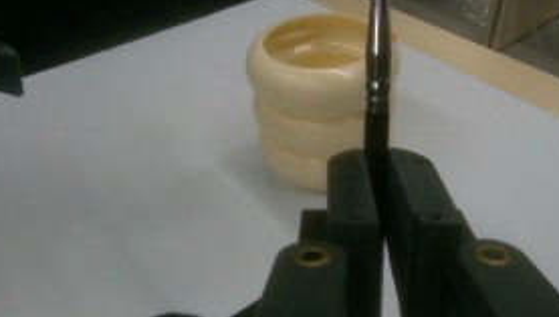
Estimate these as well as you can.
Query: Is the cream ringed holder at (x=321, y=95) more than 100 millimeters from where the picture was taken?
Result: yes
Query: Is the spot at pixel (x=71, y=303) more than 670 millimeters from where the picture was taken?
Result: no
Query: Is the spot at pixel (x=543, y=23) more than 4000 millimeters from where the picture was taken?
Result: no
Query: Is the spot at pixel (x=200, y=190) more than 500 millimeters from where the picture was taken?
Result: no
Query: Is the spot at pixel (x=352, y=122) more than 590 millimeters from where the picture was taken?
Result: no
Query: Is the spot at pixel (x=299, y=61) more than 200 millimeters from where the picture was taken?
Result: yes
